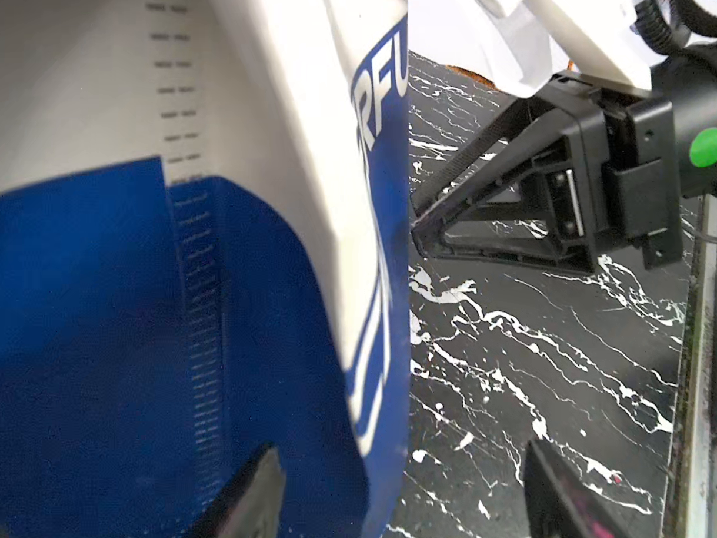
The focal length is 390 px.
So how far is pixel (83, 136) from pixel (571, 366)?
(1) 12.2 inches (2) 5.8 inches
1
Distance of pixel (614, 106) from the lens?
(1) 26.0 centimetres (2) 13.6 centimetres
2
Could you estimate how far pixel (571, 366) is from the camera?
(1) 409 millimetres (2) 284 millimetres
2
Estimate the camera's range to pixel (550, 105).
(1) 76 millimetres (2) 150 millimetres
2
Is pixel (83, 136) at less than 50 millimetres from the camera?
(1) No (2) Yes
1
